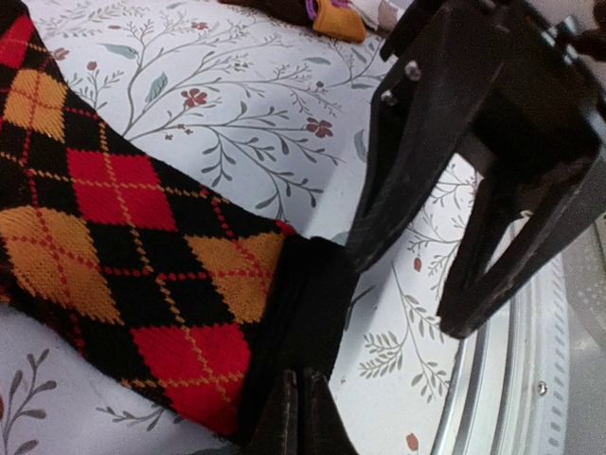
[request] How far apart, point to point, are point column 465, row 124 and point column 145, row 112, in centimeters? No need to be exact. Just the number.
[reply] 14
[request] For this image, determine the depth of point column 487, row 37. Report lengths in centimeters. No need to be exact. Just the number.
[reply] 7
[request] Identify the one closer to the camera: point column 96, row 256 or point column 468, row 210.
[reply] point column 96, row 256
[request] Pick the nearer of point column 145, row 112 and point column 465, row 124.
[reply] point column 465, row 124
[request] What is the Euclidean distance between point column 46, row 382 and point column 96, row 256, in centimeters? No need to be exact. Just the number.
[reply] 5
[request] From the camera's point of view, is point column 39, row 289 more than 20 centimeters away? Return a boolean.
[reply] false
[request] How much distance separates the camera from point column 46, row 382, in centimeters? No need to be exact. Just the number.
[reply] 7
